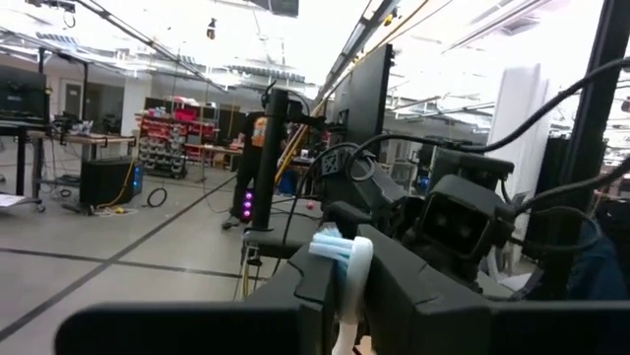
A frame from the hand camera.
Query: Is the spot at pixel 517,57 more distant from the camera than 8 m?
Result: no
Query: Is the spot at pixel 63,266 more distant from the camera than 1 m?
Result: yes
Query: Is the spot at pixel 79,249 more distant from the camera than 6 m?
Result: no
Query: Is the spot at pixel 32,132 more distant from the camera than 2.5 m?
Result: yes
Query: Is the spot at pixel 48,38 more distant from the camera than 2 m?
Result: yes
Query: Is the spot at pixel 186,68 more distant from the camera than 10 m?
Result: no
